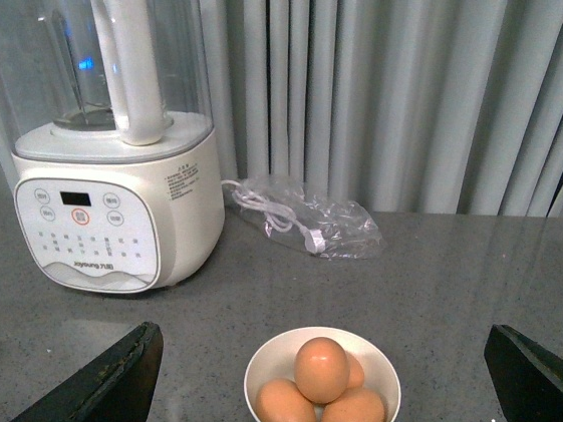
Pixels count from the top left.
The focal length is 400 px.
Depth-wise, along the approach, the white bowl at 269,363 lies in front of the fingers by 166 millimeters.
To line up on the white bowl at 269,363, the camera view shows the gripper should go down.
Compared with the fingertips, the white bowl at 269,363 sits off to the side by 22 millimeters to the left.
